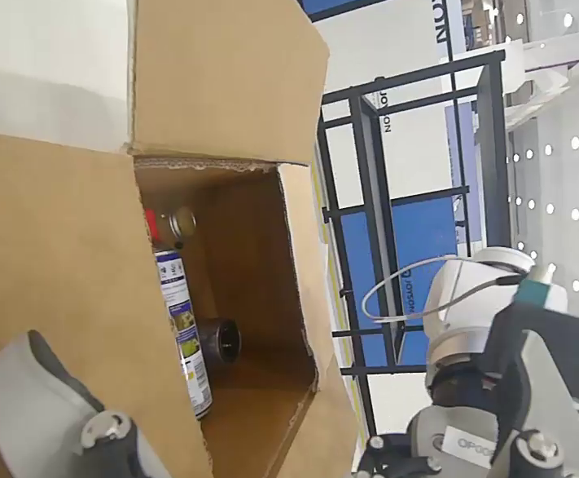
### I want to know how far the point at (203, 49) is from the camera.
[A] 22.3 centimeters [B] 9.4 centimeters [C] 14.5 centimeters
[A]

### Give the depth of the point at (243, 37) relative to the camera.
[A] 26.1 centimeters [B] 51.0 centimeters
[A]

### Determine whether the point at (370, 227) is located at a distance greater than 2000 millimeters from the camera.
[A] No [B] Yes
[A]

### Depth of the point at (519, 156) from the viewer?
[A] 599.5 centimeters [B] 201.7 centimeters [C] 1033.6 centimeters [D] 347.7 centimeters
[A]

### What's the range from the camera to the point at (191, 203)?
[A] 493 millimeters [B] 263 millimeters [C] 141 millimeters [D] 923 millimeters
[A]

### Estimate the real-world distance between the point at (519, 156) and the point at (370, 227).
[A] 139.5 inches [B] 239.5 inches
[B]

